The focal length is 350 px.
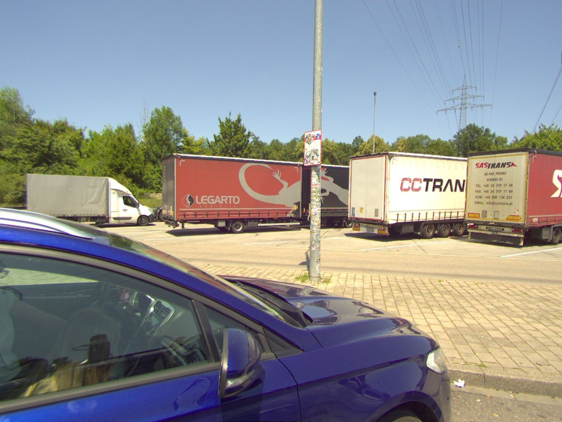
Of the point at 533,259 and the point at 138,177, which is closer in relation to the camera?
the point at 533,259

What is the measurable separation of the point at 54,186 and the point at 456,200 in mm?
23088

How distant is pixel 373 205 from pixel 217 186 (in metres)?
8.04

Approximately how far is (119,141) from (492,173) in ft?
114

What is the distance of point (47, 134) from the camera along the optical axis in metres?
36.4

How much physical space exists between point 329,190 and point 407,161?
21.2 ft

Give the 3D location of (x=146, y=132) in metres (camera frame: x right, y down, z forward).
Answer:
(-15.93, -8.93, 40.49)

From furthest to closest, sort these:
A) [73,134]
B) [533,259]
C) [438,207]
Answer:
[73,134] > [438,207] > [533,259]

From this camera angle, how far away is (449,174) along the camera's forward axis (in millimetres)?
18490

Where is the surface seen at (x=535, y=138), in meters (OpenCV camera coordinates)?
(27.98, -7.64, 39.13)

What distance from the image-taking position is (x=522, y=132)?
39.3 meters

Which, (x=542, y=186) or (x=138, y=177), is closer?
(x=542, y=186)

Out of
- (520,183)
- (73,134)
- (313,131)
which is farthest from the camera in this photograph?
(73,134)

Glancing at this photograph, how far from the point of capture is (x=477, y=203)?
16176 millimetres

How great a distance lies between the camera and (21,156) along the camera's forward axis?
35.3m

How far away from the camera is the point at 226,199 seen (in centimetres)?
1867

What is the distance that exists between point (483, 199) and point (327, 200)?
29.4 feet

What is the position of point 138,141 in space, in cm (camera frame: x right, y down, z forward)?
(-1906, -896, 4570)

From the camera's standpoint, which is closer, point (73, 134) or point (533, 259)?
point (533, 259)

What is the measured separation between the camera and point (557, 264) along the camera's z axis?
10.2 m

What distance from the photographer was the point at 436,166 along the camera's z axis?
1784 centimetres

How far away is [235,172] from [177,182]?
10.5 ft

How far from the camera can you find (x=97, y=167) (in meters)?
36.6
